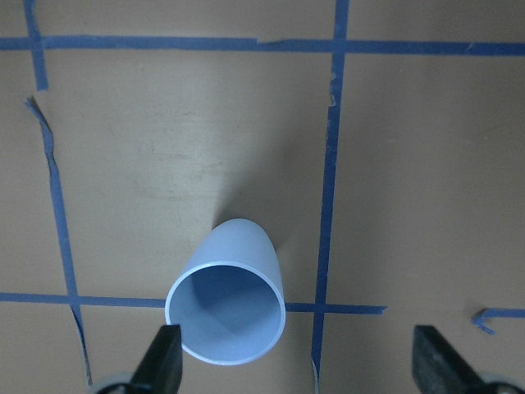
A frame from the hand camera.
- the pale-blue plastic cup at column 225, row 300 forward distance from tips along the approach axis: 0.14 m
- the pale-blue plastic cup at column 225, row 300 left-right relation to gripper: left
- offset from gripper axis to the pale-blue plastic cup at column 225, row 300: left 0.04 m, then down 0.04 m
